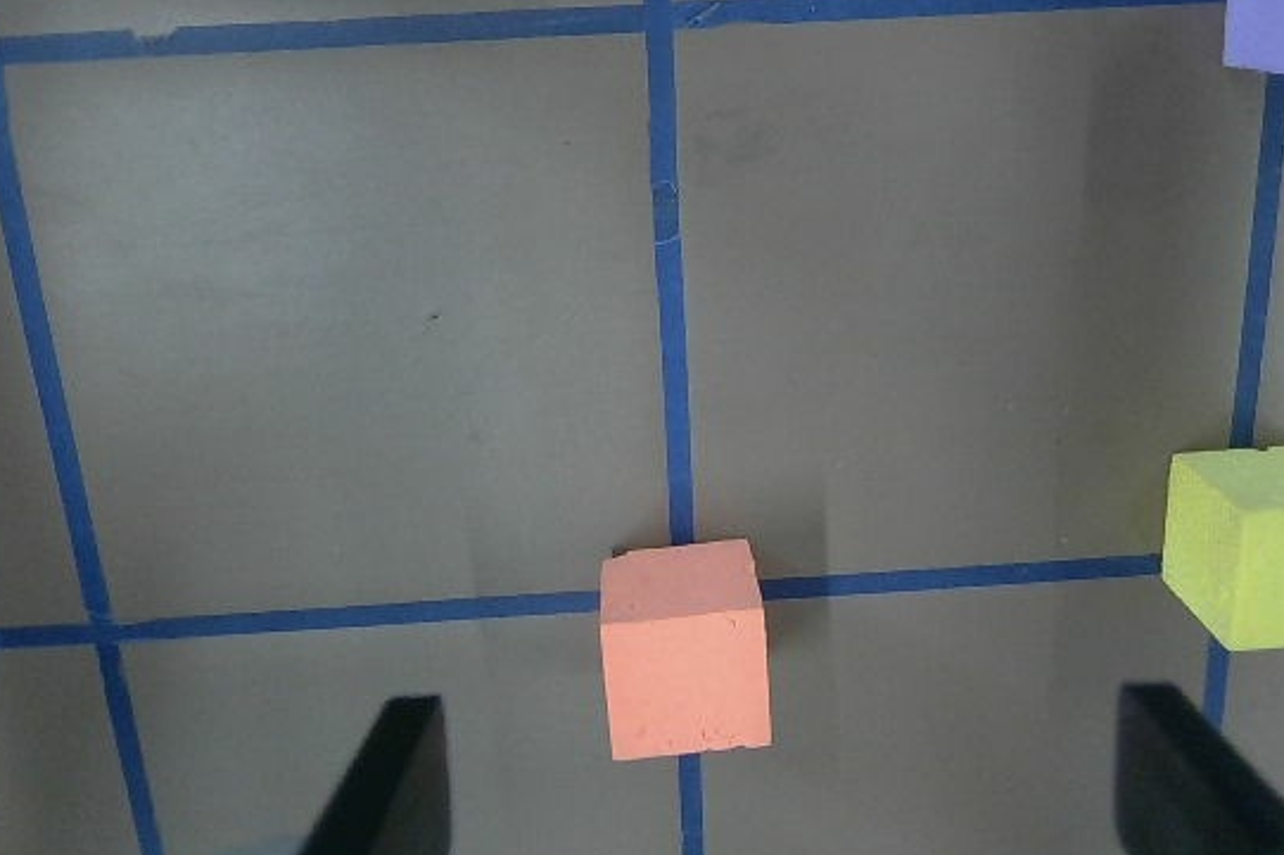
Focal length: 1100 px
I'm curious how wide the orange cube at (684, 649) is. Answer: ~6.2 cm
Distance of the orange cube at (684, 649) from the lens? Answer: ~40.7 cm
